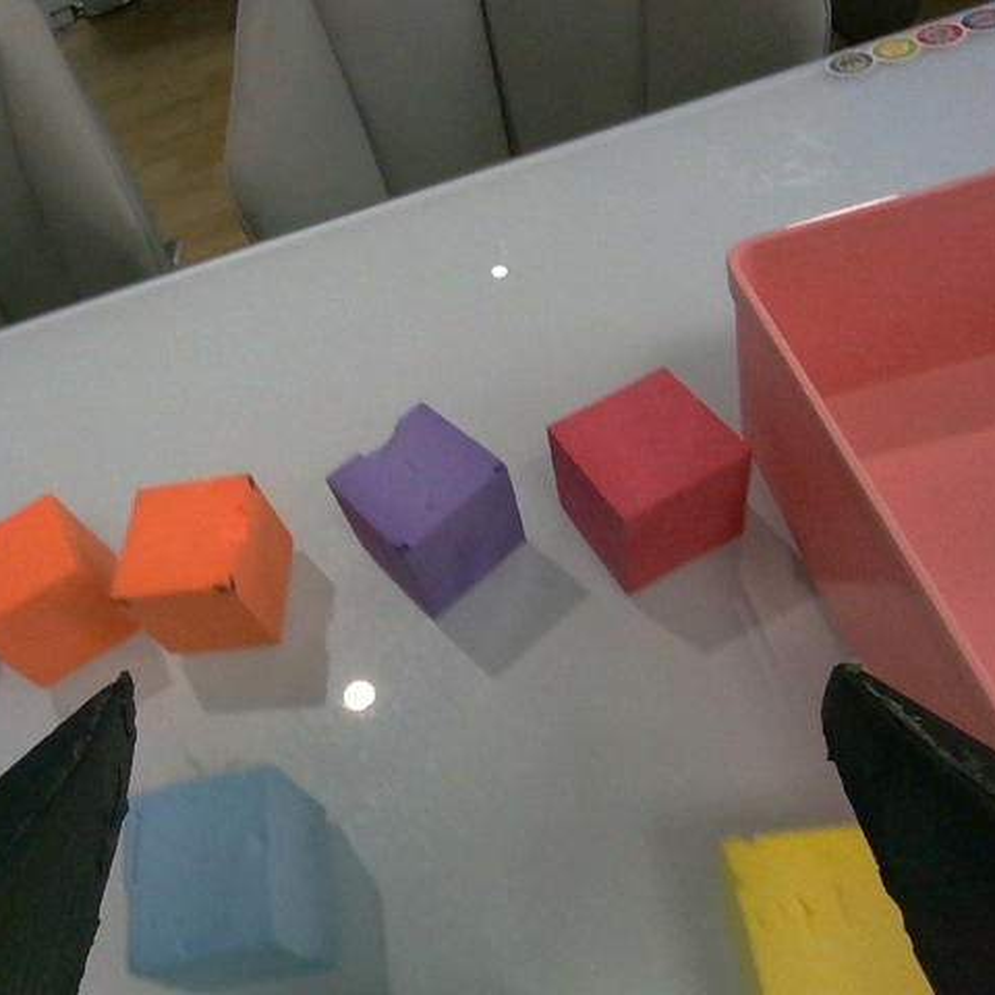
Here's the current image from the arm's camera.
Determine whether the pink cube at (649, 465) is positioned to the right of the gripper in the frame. Yes.
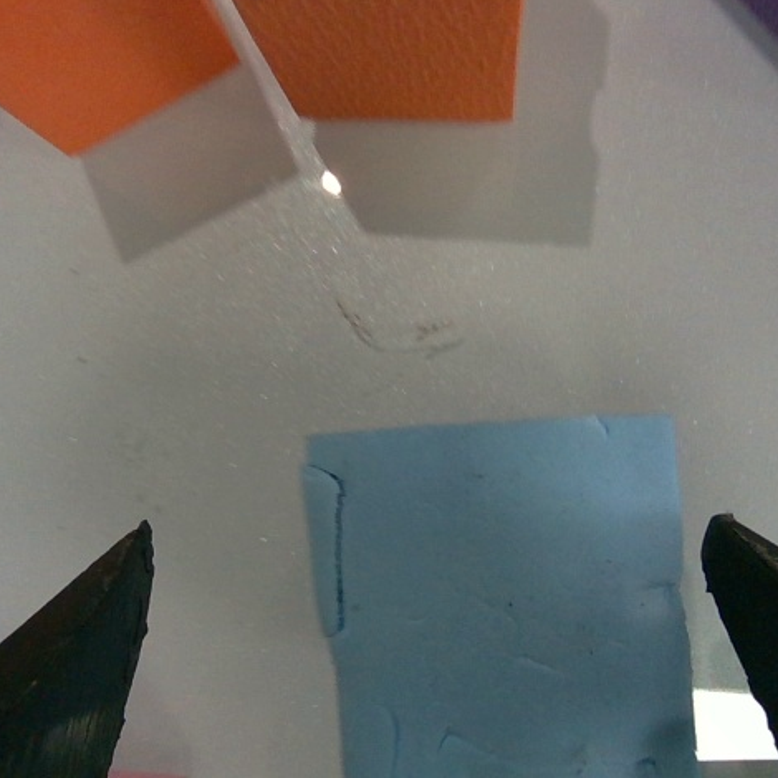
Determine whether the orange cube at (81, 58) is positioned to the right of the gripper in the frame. No.
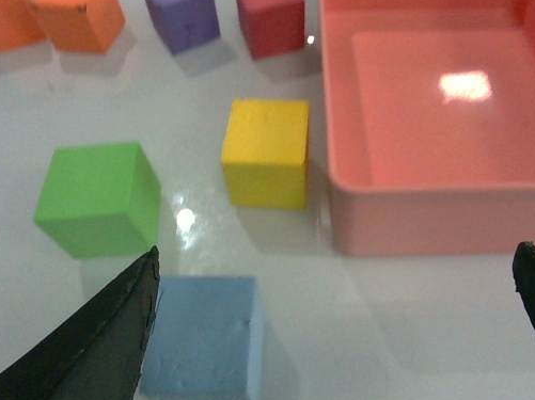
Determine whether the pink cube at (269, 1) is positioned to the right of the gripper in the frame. No.
